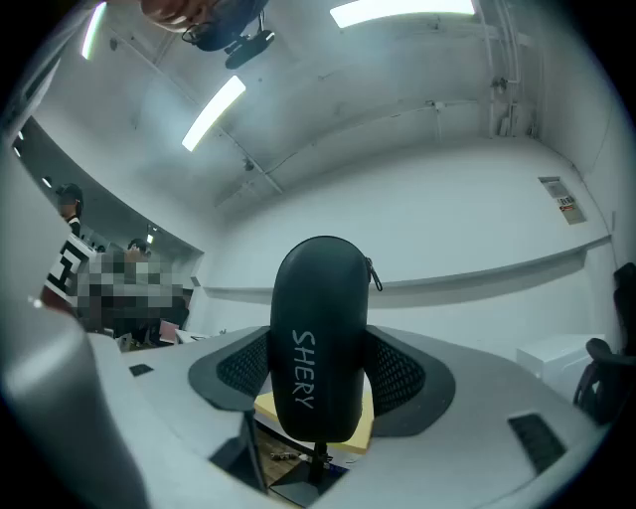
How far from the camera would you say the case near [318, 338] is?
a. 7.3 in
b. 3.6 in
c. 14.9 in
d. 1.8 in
b. 3.6 in

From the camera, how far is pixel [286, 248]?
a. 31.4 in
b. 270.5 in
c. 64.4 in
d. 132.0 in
c. 64.4 in

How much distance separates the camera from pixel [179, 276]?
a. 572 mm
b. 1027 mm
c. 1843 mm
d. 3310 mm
d. 3310 mm

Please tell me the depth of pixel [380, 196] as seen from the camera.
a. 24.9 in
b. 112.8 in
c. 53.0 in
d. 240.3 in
c. 53.0 in

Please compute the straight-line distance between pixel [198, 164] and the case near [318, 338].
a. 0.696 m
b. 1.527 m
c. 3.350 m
c. 3.350 m

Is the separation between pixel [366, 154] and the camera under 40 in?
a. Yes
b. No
b. No

